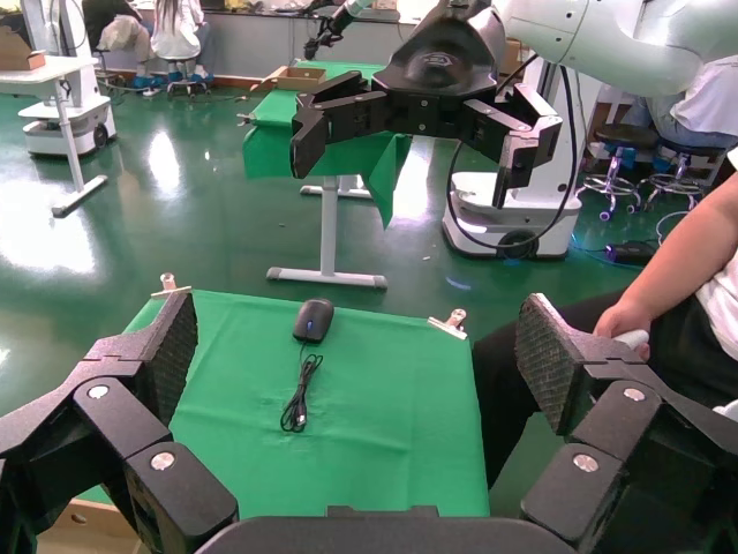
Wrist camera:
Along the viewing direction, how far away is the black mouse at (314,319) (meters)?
It's roughly 0.871 m from the lens.

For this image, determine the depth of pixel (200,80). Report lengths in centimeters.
488.0 cm or so.

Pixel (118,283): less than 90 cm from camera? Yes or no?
No.

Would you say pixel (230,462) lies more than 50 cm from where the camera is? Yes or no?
Yes.

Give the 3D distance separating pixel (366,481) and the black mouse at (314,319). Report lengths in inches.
Looks like 12.3 in.

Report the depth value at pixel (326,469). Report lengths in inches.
It's 25.5 in away.

